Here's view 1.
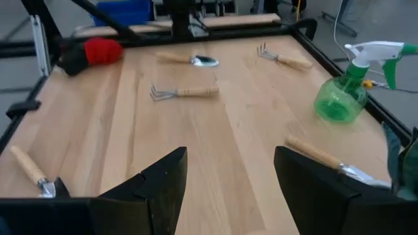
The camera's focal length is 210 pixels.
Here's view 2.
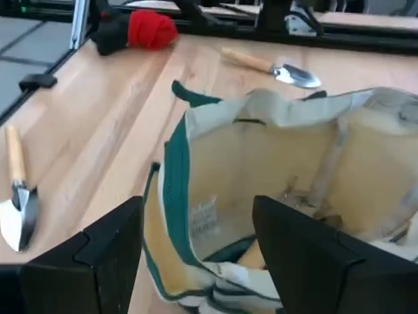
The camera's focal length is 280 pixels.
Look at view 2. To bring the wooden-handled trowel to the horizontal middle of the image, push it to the right.
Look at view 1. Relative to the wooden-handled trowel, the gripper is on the right.
